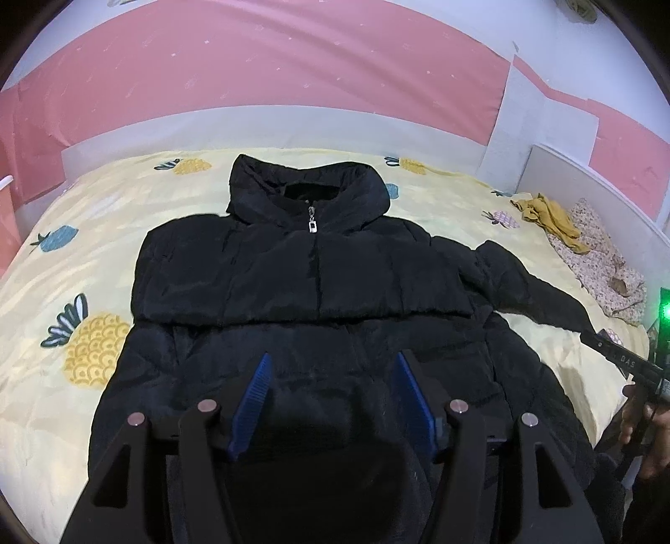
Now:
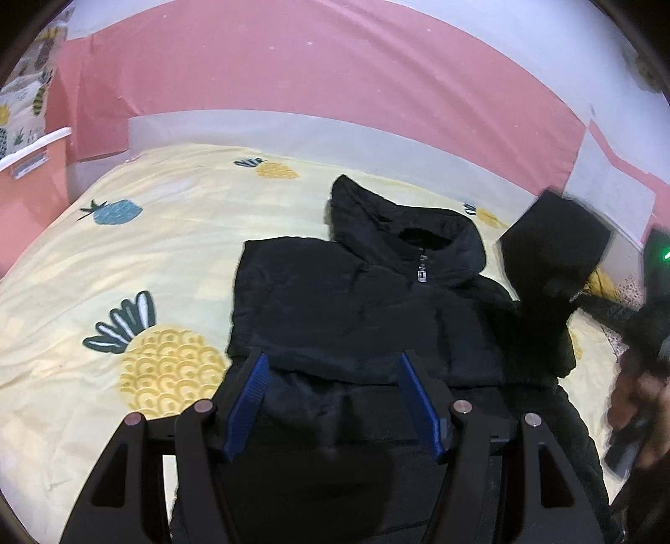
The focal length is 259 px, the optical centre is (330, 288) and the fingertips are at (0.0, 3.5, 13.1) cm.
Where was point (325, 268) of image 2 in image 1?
[202, 236]
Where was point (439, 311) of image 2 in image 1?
[315, 250]
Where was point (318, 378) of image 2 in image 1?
[191, 325]
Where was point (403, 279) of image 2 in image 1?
[278, 230]
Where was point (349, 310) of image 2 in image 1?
[221, 265]
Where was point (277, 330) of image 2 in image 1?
[160, 293]
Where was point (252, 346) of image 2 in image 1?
[144, 310]
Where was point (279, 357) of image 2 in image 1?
[162, 314]
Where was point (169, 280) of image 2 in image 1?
[98, 280]
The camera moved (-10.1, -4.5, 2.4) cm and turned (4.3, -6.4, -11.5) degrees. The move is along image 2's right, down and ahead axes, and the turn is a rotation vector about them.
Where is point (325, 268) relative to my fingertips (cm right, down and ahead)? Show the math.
Match in image 1: (202, 236)
Lens distortion: too large to triangulate
Estimated depth: about 27.3 cm
Right of the camera = (x - centre x) * depth / focal length = (325 - 330) * 27.3 / 259 = -0.5 cm
Down from the camera = (y - centre y) * depth / focal length = (268 - 288) * 27.3 / 259 = -2.1 cm
From the fingertips = (right, down, depth) - fingertips = (-0.5, -2.1, 27.3) - (0.0, 3.5, 13.1) = (-0.5, -5.6, 14.2) cm
Between the fingers? no
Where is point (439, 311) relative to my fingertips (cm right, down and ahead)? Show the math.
Match in image 1: (315, 250)
Lens distortion: too large to triangulate
Estimated depth: about 27.3 cm
Right of the camera: about 12.3 cm
Down from the camera: about 2.6 cm
From the fingertips = (right, down, depth) - fingertips = (12.3, 2.6, 27.3) - (0.0, 3.5, 13.1) = (12.3, -0.9, 14.2) cm
Between the fingers? no
